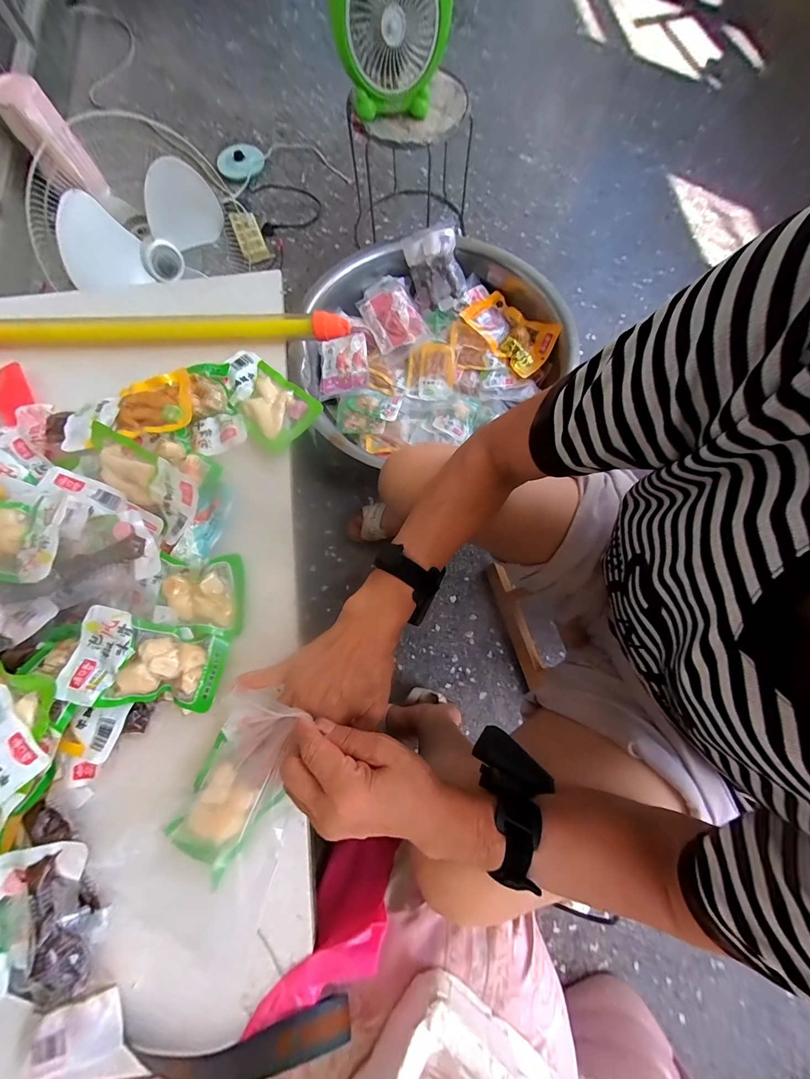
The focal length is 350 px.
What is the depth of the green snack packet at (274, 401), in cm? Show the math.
Edge pixels: (228, 360), (313, 424)
Physical size: about 12.6 cm
Size in the image = sqrt((313 - 228)^2 + (424 - 360)^2) = 106 px
Depth = focal length * physical size / size in the image = 350 * 12.6 / 106 = 41.6 cm
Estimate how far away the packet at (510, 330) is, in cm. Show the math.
Edge pixels: (471, 302), (539, 371)
Physical size: about 23.5 cm
Size in the image = sqrt((539 - 471)^2 + (371 - 302)^2) = 97 px
Depth = focal length * physical size / size in the image = 350 * 23.5 / 97 = 84.8 cm
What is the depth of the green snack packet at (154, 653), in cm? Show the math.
Edge pixels: (71, 651), (218, 685)
Physical size: about 13.8 cm
Size in the image = sqrt((218 - 71)^2 + (685 - 651)^2) = 151 px
Depth = focal length * physical size / size in the image = 350 * 13.8 / 151 = 32.0 cm
